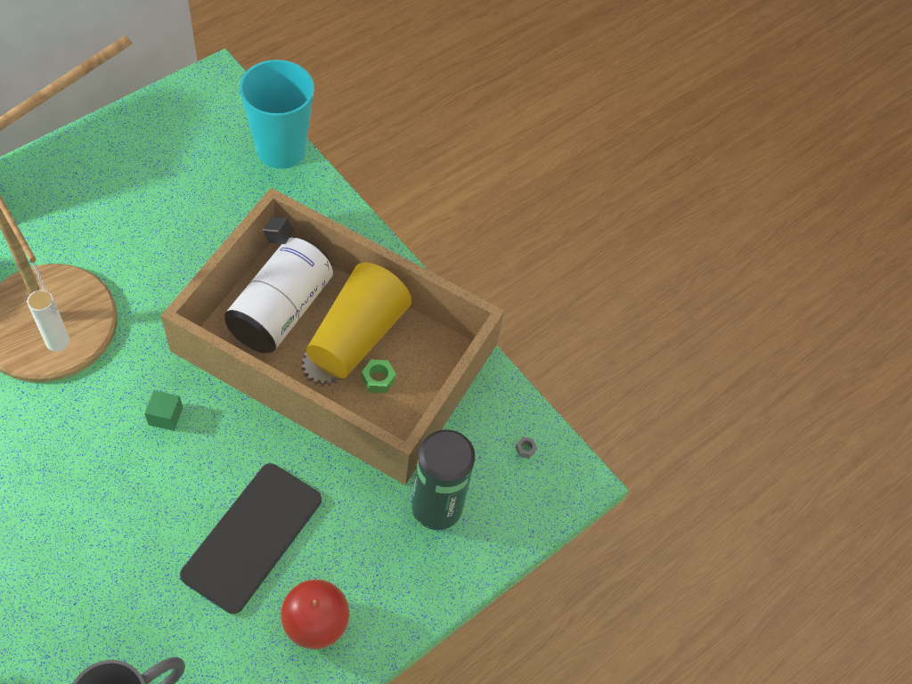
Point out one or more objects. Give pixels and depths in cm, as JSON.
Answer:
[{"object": "battery", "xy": [48, 320], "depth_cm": 97.0}, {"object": "cup", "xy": [278, 95], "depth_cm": 135.4}]

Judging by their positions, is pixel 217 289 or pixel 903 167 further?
pixel 903 167

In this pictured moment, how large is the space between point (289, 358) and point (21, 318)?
11.45 inches

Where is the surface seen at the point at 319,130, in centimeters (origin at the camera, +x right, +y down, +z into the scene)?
(-29.3, -45.4, 242.3)

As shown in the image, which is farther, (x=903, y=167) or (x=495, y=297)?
(x=903, y=167)

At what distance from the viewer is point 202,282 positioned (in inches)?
47.18

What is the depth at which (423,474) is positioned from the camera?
1.06 m

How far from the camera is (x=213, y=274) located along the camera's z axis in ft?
3.98

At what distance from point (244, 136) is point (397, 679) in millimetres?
943

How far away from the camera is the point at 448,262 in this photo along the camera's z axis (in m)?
2.28

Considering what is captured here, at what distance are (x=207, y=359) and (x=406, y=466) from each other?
24.6 centimetres

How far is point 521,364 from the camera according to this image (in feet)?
7.14

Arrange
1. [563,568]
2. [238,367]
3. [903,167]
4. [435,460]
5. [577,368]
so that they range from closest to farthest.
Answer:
[435,460] < [238,367] < [563,568] < [577,368] < [903,167]

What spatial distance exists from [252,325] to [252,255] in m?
0.13

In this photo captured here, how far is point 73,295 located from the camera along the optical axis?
124.4cm

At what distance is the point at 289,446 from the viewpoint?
1191mm

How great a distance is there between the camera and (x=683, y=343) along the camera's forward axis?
223.2 cm

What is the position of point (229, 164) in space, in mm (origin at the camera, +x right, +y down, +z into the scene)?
(-275, -216, 1371)
